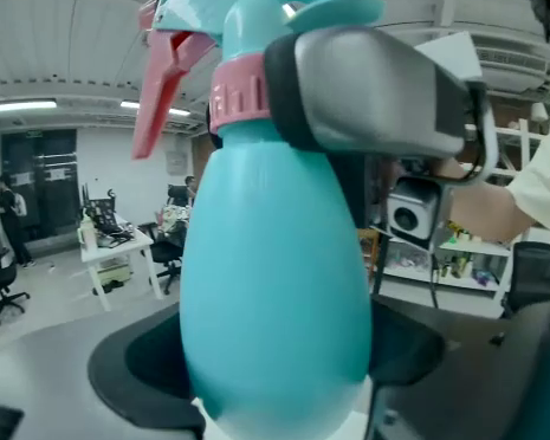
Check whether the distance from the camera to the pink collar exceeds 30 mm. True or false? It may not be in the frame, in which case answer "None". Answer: True.
